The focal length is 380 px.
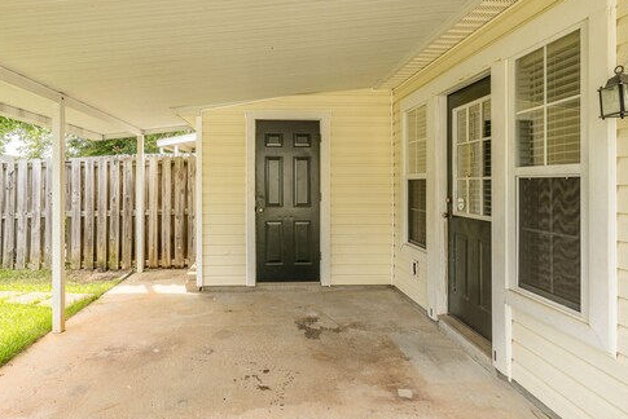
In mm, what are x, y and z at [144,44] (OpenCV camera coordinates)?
(-1127, -1094, 2329)

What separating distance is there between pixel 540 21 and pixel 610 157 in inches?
36.2

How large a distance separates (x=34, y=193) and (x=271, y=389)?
15.6ft

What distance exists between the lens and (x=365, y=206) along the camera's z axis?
4741mm

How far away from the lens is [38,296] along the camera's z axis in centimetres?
393

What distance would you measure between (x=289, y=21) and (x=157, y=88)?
172cm

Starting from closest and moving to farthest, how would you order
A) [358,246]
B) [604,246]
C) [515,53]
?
[604,246]
[515,53]
[358,246]

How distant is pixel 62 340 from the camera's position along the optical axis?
9.74ft

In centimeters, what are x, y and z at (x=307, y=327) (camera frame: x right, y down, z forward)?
(-8, 106, 349)

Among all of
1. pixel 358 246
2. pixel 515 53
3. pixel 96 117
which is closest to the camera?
pixel 515 53

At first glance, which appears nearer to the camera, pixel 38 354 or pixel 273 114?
pixel 38 354

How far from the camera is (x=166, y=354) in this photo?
281 centimetres

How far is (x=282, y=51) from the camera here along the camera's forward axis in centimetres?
279

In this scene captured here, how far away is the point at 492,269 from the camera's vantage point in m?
2.75

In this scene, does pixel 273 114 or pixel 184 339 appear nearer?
pixel 184 339

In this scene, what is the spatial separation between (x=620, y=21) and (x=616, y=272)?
113cm

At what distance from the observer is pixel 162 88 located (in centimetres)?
337

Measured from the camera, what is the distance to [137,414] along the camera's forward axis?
208 cm

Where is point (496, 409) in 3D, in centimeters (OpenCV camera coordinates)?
(102, 113, 235)

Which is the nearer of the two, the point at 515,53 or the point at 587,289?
the point at 587,289

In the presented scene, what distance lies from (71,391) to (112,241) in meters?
3.51

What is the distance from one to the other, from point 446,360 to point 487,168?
146 cm

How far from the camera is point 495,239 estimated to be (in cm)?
269
